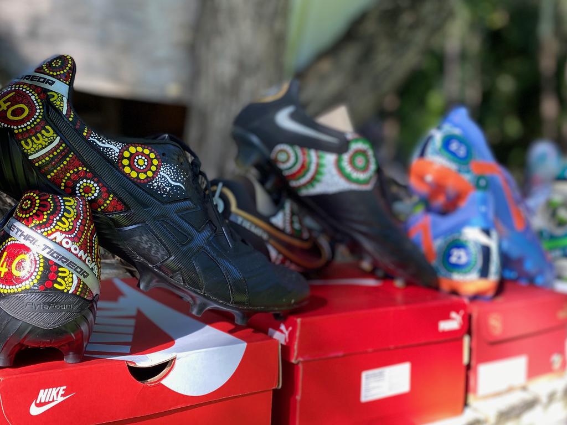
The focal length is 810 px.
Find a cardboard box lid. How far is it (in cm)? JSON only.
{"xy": [363, 317], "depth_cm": 75.8}
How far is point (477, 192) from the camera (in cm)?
91.6
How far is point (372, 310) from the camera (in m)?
0.764
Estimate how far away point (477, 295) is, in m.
0.876
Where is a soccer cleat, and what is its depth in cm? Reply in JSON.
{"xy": [328, 180], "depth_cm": 83.7}
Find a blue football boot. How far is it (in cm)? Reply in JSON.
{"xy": [457, 181], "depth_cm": 91.2}
